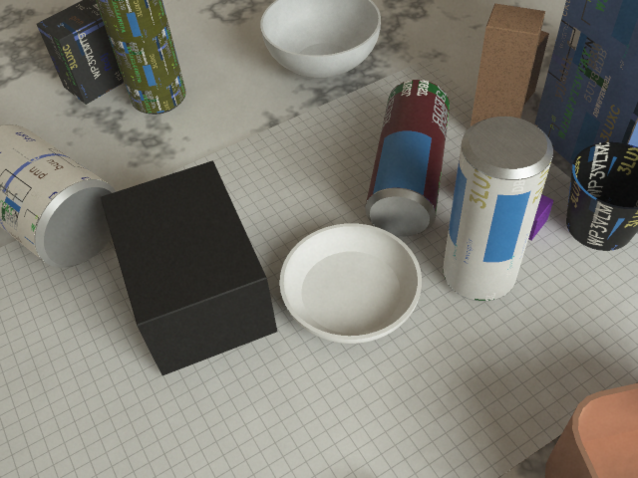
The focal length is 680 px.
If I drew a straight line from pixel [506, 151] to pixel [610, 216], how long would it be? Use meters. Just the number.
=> 0.13
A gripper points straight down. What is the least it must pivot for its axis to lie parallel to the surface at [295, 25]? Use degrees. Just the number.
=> 39
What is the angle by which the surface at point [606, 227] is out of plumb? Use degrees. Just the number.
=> 8
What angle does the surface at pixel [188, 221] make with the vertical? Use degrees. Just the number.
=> 90
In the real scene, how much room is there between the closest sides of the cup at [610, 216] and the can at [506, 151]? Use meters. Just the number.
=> 0.05
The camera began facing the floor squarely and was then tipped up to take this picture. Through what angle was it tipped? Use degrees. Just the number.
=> 39
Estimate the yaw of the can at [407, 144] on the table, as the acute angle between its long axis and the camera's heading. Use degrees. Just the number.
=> 15
